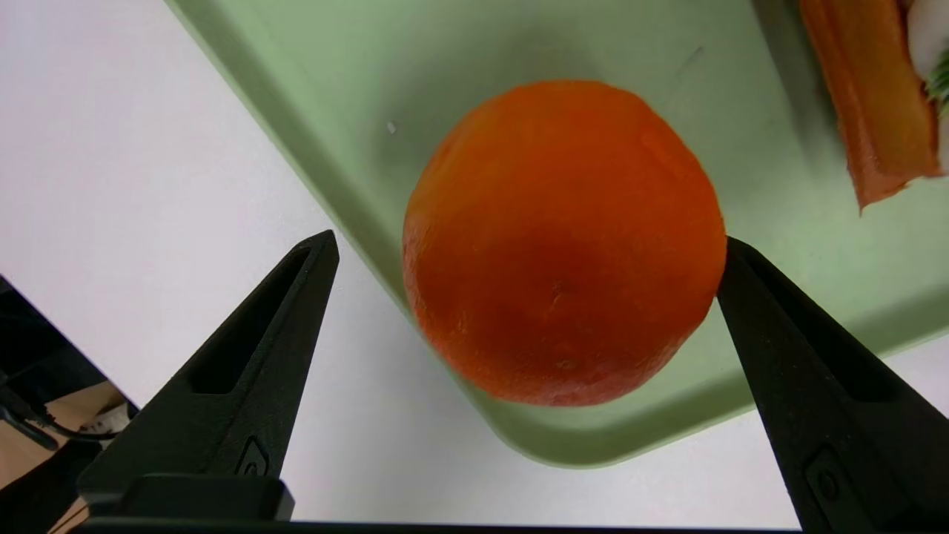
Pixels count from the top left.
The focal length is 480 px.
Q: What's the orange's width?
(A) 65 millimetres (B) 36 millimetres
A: (A)
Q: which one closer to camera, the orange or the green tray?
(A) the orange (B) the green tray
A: (A)
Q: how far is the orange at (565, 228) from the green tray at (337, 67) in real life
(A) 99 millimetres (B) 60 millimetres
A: (A)
